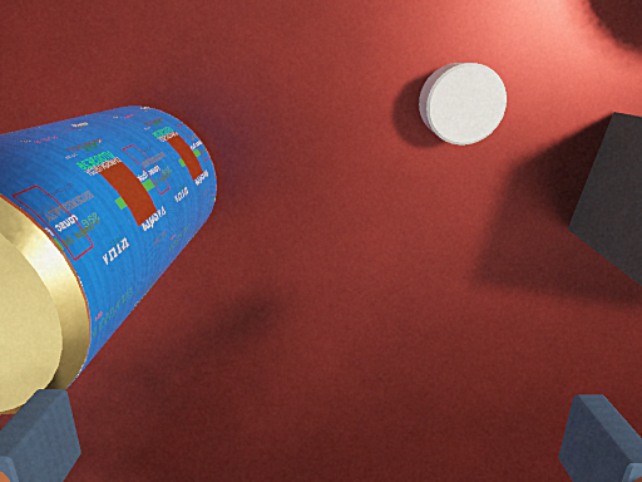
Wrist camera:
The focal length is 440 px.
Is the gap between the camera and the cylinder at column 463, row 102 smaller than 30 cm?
yes
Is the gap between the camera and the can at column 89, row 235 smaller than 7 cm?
no
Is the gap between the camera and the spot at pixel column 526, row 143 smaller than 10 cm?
no
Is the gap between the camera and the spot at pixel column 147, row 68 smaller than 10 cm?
no
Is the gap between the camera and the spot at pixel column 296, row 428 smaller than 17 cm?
no
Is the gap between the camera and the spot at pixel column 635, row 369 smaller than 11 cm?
no
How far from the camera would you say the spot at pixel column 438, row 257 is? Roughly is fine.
~22 cm
